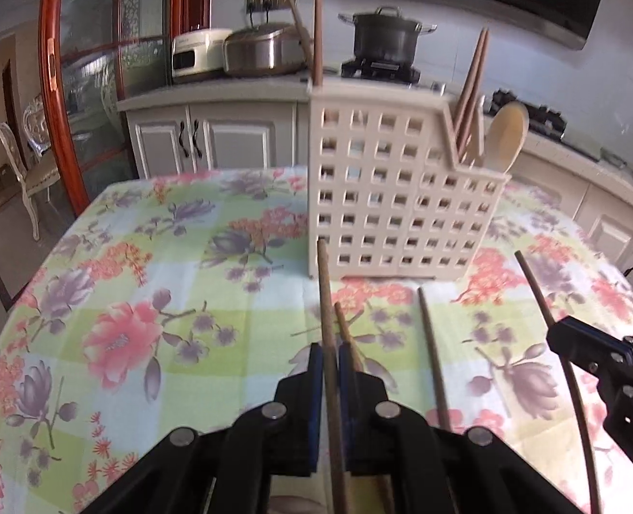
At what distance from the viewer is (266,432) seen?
6.4cm

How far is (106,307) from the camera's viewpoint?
0.700 ft

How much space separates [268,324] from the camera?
0.686 ft

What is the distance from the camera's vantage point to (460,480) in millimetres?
51

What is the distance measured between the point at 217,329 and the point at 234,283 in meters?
0.048

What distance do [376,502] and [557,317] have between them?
23.9 centimetres

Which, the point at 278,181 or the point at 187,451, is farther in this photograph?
the point at 278,181

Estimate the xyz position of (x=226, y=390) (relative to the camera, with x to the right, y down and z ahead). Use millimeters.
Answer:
(-57, 82, 167)

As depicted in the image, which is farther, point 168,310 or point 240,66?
point 240,66

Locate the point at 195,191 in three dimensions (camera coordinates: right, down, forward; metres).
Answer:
(-0.163, -0.090, 0.374)

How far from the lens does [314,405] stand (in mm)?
76

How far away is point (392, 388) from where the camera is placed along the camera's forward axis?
17.1 cm

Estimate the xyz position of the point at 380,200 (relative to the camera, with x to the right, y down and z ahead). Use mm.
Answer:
(44, -39, 199)

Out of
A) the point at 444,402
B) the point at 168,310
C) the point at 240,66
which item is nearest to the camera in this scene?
the point at 444,402

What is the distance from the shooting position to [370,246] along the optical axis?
0.223 m

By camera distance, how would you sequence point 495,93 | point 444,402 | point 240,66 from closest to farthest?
point 444,402, point 495,93, point 240,66

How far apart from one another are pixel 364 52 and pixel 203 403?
90.6 centimetres

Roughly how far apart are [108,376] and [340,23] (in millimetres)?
1329

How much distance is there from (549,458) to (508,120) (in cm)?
23.5

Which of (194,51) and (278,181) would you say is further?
(194,51)

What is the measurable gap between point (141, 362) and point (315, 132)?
19.2 centimetres

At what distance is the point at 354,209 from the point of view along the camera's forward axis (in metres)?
0.202

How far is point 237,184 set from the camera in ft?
1.271
